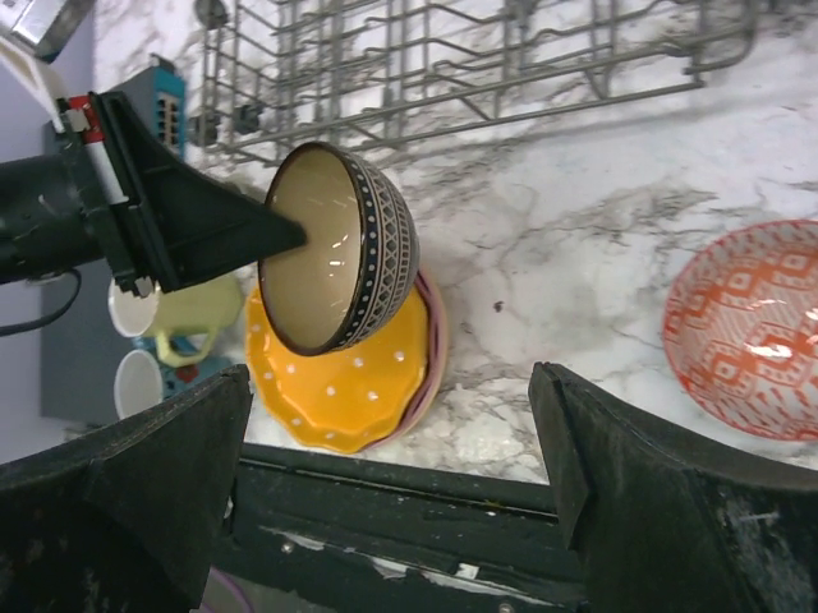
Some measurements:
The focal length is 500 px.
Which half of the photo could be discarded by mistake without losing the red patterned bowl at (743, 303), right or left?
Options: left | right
left
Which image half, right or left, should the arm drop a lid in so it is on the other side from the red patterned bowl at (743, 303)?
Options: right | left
left
